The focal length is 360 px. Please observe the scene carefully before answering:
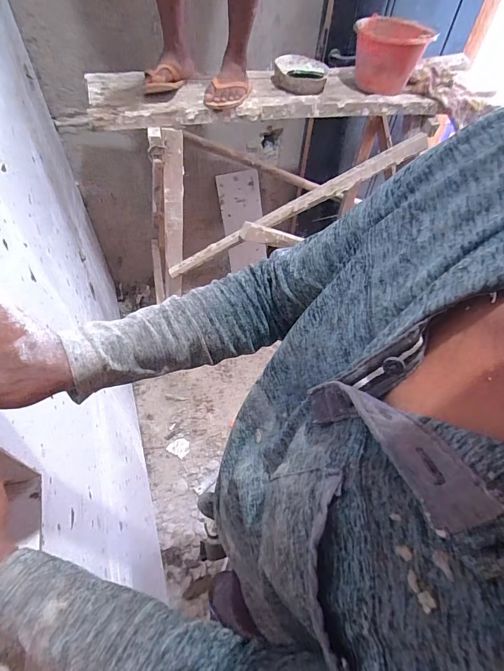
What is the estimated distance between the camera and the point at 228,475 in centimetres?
40.0

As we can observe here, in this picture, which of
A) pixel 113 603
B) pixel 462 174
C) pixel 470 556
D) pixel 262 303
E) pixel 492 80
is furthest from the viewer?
pixel 492 80

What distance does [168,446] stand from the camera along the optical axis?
1470 mm

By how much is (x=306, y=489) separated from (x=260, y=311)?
0.207 m

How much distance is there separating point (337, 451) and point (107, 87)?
4.207 ft

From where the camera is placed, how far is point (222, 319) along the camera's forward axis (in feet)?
1.230

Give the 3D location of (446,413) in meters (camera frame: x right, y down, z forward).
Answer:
(0.096, 0.038, 0.178)

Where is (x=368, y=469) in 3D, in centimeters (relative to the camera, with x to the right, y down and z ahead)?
(6.2, 7.2, 19.4)

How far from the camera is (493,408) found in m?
0.161

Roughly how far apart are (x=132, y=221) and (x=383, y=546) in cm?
180.6

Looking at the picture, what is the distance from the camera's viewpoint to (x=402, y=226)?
0.828 ft

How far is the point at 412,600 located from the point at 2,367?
0.905 feet

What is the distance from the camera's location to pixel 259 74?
1240 mm

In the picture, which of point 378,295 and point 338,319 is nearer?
point 378,295

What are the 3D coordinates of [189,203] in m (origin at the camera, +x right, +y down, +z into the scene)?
(-0.302, -0.641, 1.723)

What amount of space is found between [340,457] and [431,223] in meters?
0.164

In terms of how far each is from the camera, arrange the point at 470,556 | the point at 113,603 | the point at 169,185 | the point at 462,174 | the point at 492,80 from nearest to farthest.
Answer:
the point at 470,556 < the point at 462,174 < the point at 113,603 < the point at 169,185 < the point at 492,80

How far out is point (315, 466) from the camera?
231 millimetres

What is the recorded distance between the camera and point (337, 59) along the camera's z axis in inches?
54.01

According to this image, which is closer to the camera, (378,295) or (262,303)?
(378,295)

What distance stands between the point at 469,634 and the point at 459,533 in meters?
0.036

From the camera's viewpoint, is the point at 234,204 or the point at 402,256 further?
the point at 234,204

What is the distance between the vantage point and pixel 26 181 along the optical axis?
72.3 cm
